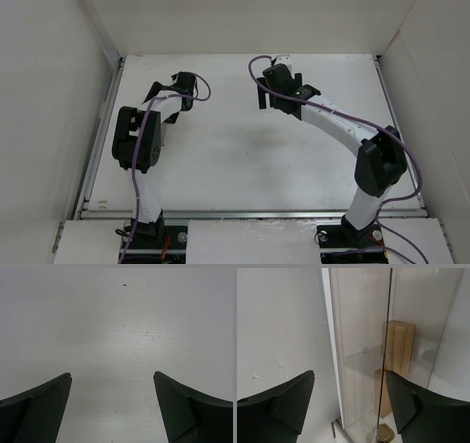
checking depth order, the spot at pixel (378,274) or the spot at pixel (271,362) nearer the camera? spot at pixel (378,274)
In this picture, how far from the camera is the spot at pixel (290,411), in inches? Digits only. 3.9
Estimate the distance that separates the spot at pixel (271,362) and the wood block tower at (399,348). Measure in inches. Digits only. 11.9
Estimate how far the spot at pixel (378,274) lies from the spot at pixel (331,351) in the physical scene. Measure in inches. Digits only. 11.5
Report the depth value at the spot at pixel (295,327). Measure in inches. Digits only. 13.4
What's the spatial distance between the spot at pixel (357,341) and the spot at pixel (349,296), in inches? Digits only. 2.8
